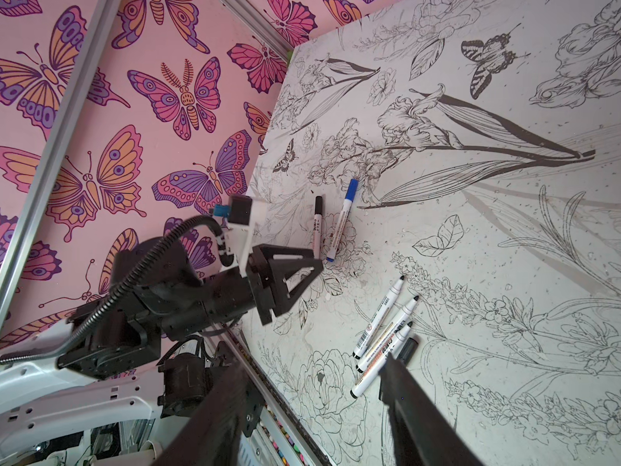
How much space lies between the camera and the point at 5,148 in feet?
1.611

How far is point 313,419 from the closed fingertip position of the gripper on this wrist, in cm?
37.7

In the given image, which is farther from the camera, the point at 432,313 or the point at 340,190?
the point at 340,190

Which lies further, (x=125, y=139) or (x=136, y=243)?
(x=136, y=243)

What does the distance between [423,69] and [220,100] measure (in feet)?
1.701

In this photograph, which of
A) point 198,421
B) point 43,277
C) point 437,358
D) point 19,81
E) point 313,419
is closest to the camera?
point 198,421

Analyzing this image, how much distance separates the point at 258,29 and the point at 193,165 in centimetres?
38.4

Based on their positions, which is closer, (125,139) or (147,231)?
(125,139)

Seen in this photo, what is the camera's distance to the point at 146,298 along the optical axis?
0.831 ft

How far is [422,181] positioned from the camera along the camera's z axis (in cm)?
36.7

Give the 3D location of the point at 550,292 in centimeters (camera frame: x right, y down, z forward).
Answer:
(23.0, 5.3, 24.9)

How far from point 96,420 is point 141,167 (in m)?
0.479

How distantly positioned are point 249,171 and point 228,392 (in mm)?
765

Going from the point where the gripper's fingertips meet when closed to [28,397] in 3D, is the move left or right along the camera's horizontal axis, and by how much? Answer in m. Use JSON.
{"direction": "left", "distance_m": 0.290}

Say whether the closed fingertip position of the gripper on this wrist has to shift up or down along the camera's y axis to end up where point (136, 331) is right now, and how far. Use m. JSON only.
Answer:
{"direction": "down", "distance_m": 0.049}

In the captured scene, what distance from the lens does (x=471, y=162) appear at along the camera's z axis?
1.071ft

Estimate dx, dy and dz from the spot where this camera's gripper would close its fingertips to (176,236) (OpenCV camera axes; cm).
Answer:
(-12.5, -4.6, 15.0)

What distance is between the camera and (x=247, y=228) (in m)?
0.318

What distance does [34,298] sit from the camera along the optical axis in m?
0.566

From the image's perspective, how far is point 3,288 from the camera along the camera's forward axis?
1.692 feet

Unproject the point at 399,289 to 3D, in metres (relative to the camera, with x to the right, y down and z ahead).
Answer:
(0.119, 0.070, 0.349)

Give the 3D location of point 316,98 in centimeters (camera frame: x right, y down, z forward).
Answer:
(1.3, -28.8, 59.4)

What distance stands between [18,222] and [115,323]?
0.440 metres

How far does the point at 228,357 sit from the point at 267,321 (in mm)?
334

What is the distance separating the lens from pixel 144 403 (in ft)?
1.310

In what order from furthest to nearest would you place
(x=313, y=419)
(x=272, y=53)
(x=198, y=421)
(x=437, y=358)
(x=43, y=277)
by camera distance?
(x=272, y=53) > (x=43, y=277) > (x=313, y=419) > (x=437, y=358) > (x=198, y=421)

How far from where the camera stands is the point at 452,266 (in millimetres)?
315
